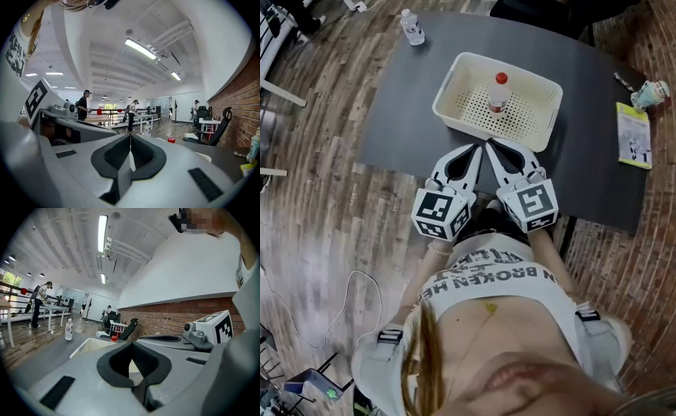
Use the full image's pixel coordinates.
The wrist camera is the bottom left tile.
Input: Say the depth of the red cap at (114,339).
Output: 30.2 cm, roughly.
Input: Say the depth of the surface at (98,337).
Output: 70.7 cm, roughly.
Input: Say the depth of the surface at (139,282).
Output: 179.1 cm, roughly.
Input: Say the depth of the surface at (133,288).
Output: 213.9 cm, roughly.
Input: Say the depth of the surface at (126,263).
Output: 226.8 cm, roughly.
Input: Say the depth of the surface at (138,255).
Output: 140.4 cm, roughly.
